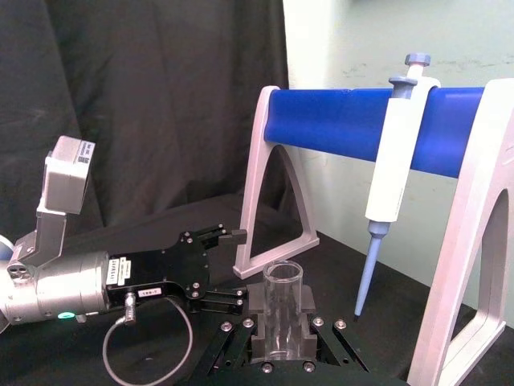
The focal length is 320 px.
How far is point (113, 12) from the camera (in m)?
0.599
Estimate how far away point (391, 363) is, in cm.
34.3
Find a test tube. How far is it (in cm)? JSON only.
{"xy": [283, 275], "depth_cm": 14.5}
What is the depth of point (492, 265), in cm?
31.3
